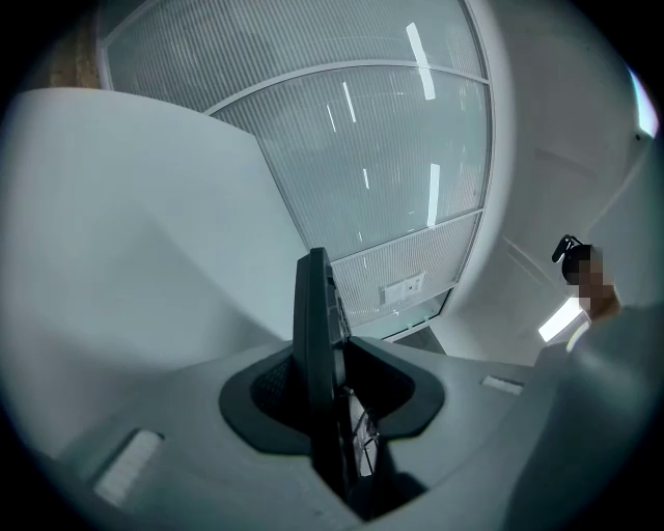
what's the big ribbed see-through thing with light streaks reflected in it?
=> It looks like a framed glass partition or window.
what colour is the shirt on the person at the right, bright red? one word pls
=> Grey
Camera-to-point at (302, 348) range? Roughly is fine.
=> About 8 cm from the camera.
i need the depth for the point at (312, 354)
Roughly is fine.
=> It's 8 cm away.
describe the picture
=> A fisheye view from a robot's wrist or hand-held gripper shows black gripper parts in the middle, pale walls and ribbed glass panels behind, and a person with a blurred face at the right.
